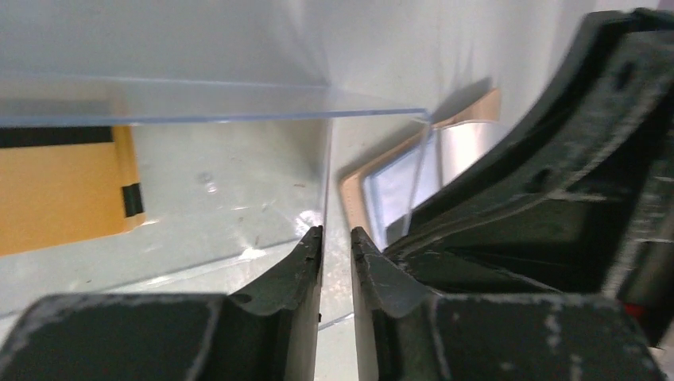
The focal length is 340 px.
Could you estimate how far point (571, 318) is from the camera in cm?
3.2

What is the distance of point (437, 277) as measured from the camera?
0.137m

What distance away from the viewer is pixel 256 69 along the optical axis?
0.150m

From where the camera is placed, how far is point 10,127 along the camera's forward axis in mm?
99

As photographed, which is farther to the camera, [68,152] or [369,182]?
[369,182]

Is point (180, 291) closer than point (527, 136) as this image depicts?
No

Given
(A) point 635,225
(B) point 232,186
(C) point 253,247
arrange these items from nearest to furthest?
(A) point 635,225
(B) point 232,186
(C) point 253,247

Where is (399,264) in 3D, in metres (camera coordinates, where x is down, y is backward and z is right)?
(0.031, -0.142, 0.025)

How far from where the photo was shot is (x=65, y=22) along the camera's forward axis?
10.7 centimetres

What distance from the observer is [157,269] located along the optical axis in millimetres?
156

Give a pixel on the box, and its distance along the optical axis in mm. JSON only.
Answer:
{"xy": [238, 198], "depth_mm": 168}

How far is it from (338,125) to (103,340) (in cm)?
16.8

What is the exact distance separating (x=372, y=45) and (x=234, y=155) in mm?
95

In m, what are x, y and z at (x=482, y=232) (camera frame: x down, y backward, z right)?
(0.015, -0.121, 0.051)

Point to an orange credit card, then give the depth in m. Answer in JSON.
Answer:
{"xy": [56, 190], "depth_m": 0.111}

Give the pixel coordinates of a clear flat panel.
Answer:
[199,106]

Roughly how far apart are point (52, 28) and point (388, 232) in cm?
14.8

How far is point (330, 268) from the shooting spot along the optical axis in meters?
0.231

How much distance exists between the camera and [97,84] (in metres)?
0.117

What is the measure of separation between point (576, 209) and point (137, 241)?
0.163 meters
